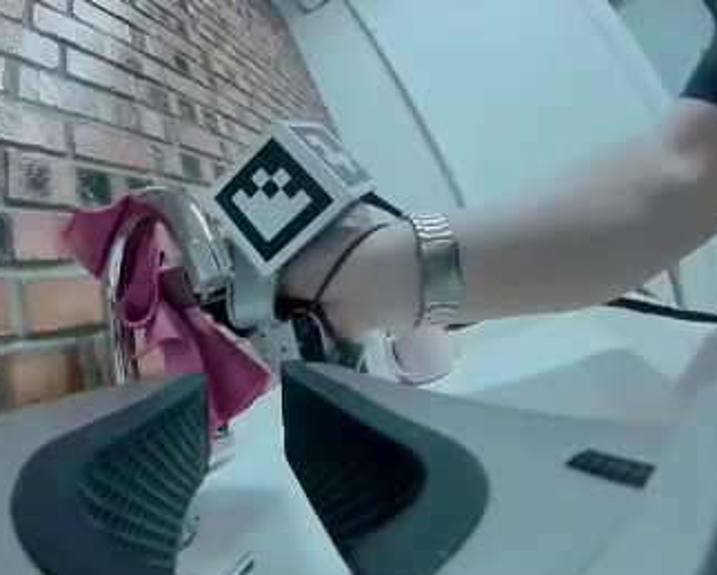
depth at the faucet seen at column 192, row 238:
14.5 centimetres
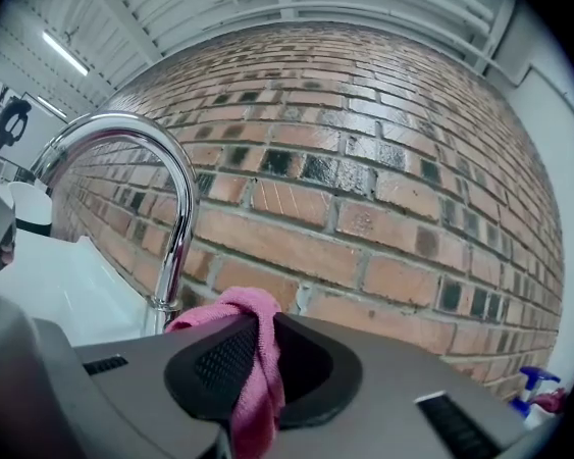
depth at the point at column 226, row 289:
19.1 centimetres
